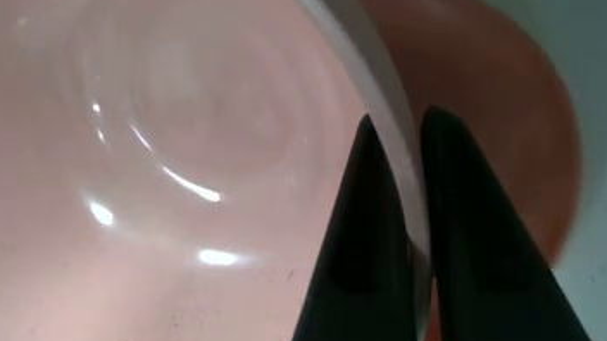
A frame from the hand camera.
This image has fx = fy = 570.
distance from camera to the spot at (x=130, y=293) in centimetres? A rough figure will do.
17 centimeters
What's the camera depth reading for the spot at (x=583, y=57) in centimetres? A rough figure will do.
18 centimeters
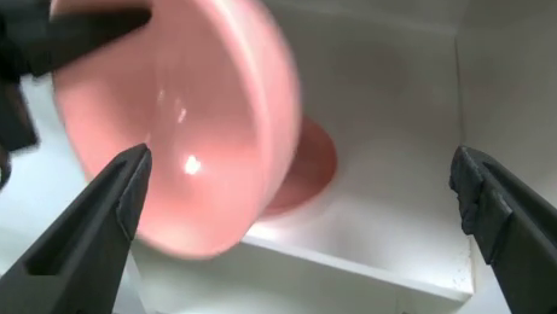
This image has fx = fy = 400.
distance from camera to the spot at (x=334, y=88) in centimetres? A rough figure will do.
52 centimeters
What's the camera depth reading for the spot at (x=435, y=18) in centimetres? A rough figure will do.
64 centimeters
